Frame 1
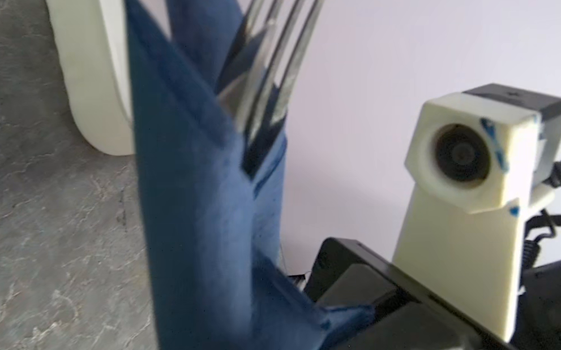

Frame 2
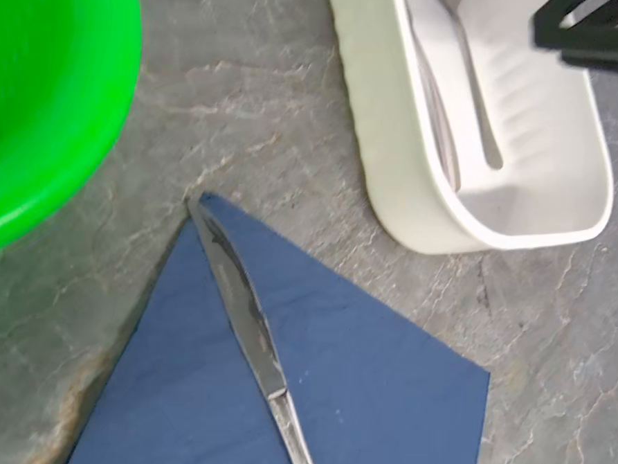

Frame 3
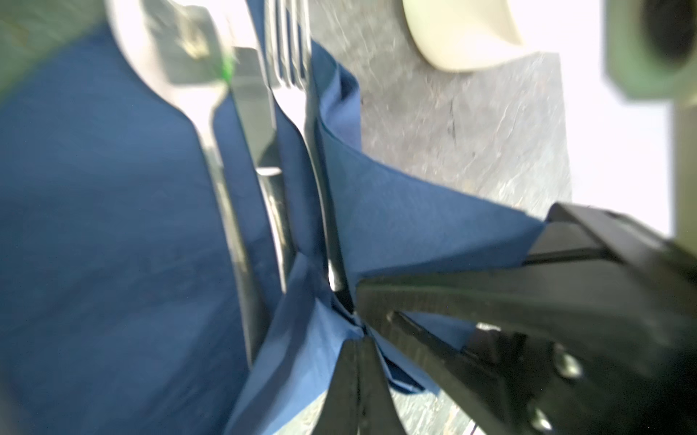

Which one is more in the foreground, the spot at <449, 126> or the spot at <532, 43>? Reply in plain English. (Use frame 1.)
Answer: The spot at <449, 126> and the spot at <532, 43> differ in depth, and the closer of them is the spot at <449, 126>.
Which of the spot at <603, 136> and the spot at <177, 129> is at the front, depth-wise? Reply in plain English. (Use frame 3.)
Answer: Between the spot at <177, 129> and the spot at <603, 136>, the nearer to the camera turns out to be the spot at <177, 129>.
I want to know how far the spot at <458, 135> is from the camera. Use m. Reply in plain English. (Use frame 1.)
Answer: The scene depth at the spot at <458, 135> is 0.134 meters.
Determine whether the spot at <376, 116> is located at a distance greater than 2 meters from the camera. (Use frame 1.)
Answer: no
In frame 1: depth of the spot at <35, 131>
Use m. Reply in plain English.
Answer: Measured from the camera, the spot at <35, 131> is 0.261 meters away.
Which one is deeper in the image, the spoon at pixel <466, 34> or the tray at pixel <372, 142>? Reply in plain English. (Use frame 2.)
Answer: In terms of distance to the camera, between the tray at pixel <372, 142> and the spoon at pixel <466, 34> the larger belongs to the spoon.
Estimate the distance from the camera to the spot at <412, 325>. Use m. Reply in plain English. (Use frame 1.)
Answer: The z-distance from the camera to the spot at <412, 325> is 0.135 meters.
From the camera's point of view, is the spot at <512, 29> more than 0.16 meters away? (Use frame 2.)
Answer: yes
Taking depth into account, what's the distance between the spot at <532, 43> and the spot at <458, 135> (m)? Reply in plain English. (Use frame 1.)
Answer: Taking depth into account, the spot at <532, 43> and the spot at <458, 135> are 0.580 meters apart.
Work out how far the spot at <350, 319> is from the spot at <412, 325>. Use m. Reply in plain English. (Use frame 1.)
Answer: The direct distance between the spot at <350, 319> and the spot at <412, 325> works out to 0.022 meters.
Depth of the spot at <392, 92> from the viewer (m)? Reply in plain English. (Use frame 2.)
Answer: The distance between the camera and the spot at <392, 92> comes out to 0.238 meters.
